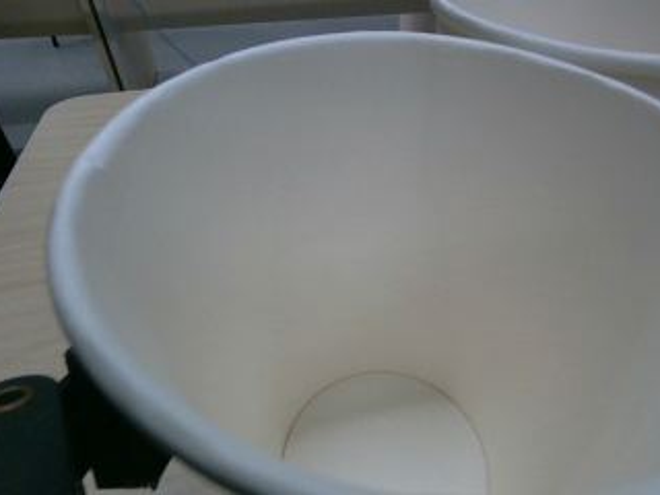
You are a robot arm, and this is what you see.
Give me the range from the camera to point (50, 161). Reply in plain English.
That's 10.4 inches.
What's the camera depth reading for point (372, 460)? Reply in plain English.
5.1 inches or so.
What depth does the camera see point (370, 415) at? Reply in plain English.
It's 5.5 inches away.
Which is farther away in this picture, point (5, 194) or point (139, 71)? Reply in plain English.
Farther: point (139, 71)
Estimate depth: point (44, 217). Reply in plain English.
Somewhere near 8.7 inches.
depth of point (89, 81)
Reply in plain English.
Approximately 87.4 inches.
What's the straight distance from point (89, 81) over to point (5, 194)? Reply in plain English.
About 92.0 inches apart.
